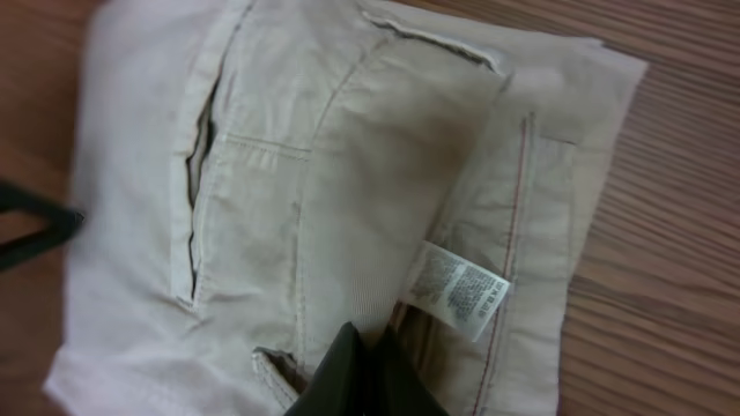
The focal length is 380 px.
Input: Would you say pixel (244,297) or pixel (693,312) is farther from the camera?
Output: Pixel (244,297) lies farther out.
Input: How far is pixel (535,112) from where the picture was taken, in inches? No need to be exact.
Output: Looks like 8 in.
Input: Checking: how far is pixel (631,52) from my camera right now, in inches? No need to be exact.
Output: I'd say 7 in.
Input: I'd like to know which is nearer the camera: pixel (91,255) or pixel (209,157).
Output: It looks like pixel (209,157) is nearer.
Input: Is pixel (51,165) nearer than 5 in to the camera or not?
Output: no
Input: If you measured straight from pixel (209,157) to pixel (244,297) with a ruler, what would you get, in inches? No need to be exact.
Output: Around 4 in, point to point.
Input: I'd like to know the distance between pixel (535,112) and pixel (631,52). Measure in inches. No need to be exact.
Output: Roughly 2 in in a straight line.
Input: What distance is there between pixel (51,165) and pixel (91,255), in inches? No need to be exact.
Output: Looks like 3 in.
